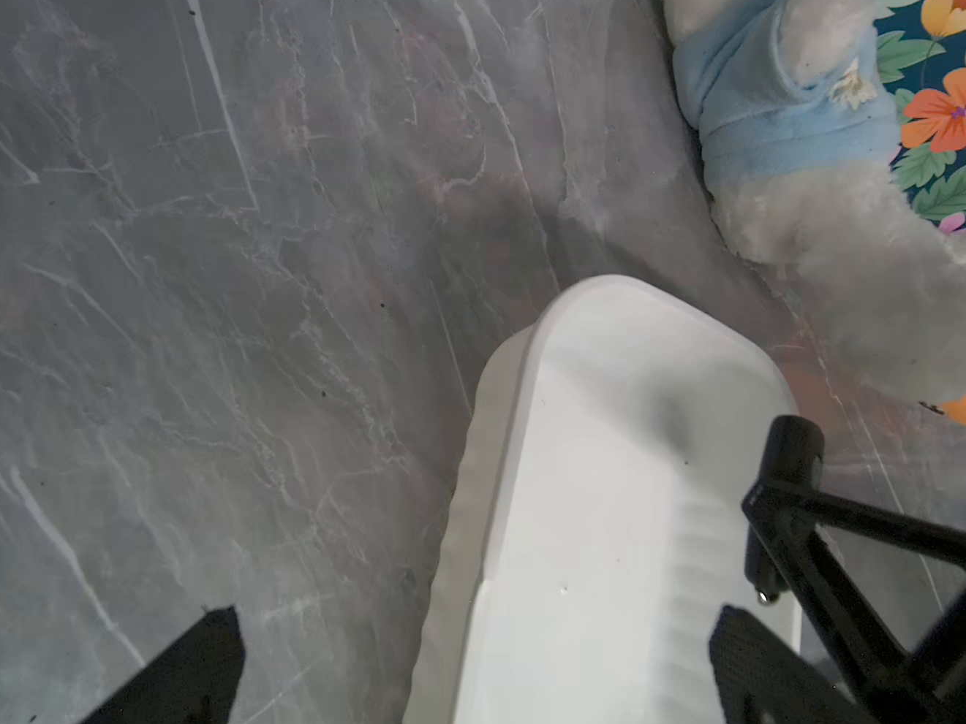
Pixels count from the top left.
What's the left-right, up-down, front-back correction to get the jaws on the white teddy near column 912, row 302? (Unit: inches) Roughly is fine. -> right: 8 inches / up: 0 inches / forward: 6 inches
